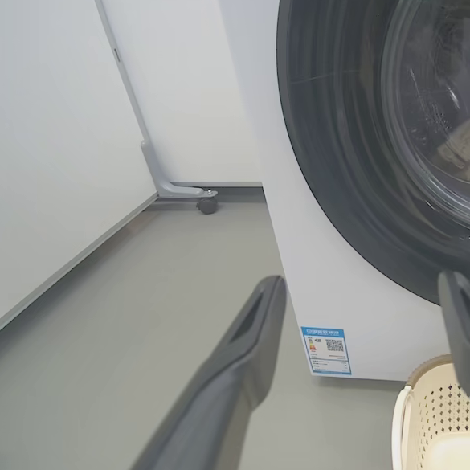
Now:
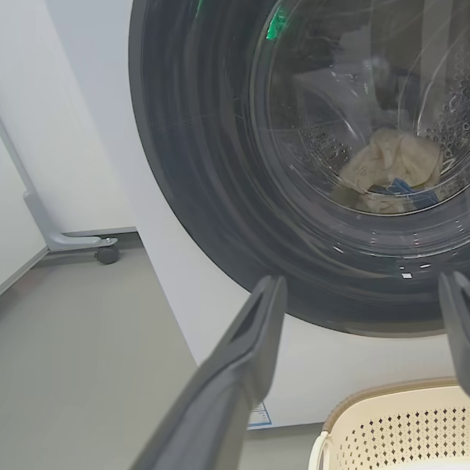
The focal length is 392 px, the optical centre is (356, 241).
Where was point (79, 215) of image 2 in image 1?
[186, 167]
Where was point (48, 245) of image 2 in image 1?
[158, 191]
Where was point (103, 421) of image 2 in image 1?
[204, 350]
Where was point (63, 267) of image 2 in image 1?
[169, 213]
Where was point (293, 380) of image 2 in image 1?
[378, 337]
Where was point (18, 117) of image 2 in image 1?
[142, 72]
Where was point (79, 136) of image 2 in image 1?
[193, 93]
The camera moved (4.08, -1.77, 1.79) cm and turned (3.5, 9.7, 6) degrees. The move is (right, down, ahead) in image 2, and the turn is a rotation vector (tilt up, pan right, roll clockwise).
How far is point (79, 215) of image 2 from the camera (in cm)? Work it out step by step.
Same point in image 1: (186, 167)
Lens distortion: too large to triangulate
Estimated depth ≈ 98.6 cm
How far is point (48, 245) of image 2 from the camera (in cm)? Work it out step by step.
Same point in image 1: (158, 191)
Lens distortion: too large to triangulate
Estimated depth ≈ 98.7 cm
